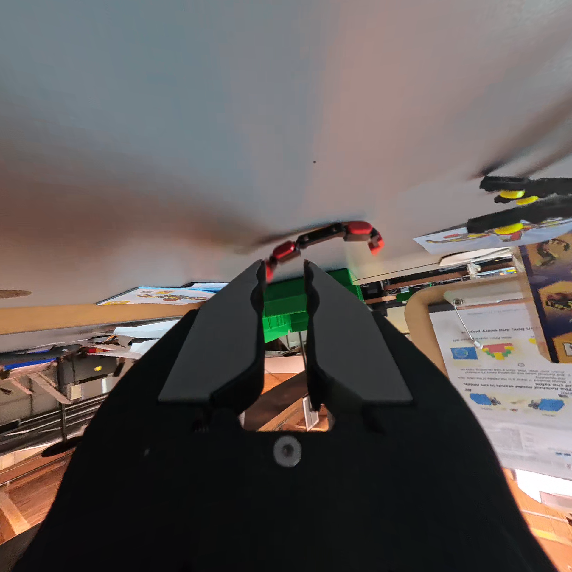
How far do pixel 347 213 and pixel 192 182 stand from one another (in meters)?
0.085

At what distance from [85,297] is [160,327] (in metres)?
0.132

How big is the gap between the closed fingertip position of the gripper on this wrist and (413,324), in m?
0.327

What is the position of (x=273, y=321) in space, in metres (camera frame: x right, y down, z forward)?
(-0.027, 0.079, 0.535)

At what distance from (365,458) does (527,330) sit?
407 mm

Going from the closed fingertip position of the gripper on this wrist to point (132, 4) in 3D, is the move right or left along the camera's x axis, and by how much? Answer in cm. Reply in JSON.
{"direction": "left", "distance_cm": 2.3}

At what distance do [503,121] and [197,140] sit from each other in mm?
97

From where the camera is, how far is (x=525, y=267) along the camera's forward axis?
0.248 meters

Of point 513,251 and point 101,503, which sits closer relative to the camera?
point 101,503

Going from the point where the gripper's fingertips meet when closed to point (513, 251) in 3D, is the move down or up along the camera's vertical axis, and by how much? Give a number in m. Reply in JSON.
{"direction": "up", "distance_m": 0.025}

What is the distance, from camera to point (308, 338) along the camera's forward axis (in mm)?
83

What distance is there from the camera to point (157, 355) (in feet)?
0.247

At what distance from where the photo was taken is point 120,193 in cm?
8.2

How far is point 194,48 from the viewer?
0.043 m

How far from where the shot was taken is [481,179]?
0.393 feet

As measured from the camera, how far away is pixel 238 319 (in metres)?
0.090

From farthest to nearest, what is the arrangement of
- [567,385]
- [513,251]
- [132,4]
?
[567,385] > [513,251] > [132,4]

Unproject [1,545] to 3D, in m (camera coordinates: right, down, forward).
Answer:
(-2.921, 2.667, 2.465)

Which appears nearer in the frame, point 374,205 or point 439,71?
point 439,71

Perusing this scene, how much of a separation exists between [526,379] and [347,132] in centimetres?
46.9

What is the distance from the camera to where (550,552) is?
87.24 inches

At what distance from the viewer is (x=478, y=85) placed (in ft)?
0.204

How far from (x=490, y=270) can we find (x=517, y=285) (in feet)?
4.465

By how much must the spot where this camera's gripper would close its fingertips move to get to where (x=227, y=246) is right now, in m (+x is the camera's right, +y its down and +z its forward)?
(-0.038, -0.012, 0.005)

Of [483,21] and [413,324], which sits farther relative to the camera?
[413,324]

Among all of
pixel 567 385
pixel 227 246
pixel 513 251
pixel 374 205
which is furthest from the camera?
pixel 567 385

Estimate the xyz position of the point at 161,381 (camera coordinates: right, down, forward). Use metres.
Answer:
(-0.035, 0.027, 0.068)
